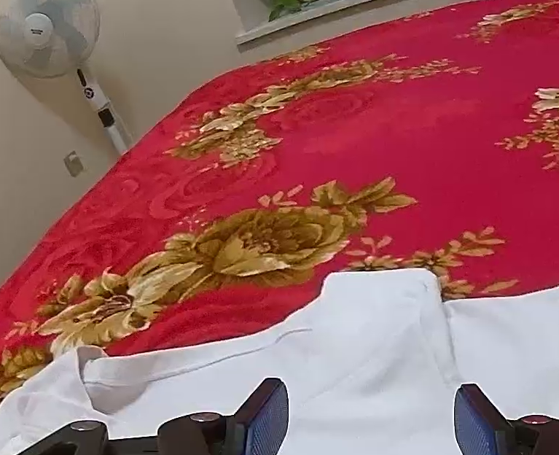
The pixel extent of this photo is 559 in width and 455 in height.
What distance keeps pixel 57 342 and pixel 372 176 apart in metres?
0.393

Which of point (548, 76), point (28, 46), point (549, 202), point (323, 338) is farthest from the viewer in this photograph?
point (28, 46)

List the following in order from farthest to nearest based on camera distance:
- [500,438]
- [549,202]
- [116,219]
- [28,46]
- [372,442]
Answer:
[28,46]
[116,219]
[549,202]
[372,442]
[500,438]

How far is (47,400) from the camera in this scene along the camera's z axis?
15.45 inches

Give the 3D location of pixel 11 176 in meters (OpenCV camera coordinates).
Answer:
(-0.970, -0.193, 1.794)

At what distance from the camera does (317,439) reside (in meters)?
0.278

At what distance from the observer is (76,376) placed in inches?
15.62

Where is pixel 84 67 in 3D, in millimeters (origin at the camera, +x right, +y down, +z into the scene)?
(-749, -600, 1911)

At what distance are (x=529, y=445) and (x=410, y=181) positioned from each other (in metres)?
0.483

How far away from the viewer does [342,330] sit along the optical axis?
1.168 feet

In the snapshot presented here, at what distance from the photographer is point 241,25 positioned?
194.4 cm

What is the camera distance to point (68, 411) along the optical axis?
0.375 meters

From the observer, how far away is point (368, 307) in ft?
1.189

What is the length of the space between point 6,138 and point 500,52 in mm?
1667

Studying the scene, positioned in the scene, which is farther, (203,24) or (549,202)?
(203,24)

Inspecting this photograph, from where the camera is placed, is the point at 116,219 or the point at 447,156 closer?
the point at 447,156

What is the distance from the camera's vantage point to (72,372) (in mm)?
401

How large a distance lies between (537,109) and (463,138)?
107 mm

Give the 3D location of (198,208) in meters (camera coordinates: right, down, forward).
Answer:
(-0.107, -0.026, 0.718)

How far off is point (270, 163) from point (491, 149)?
0.313m

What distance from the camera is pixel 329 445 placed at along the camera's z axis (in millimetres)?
270

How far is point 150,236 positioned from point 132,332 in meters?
0.220

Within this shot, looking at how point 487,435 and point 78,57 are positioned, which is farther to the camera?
point 78,57
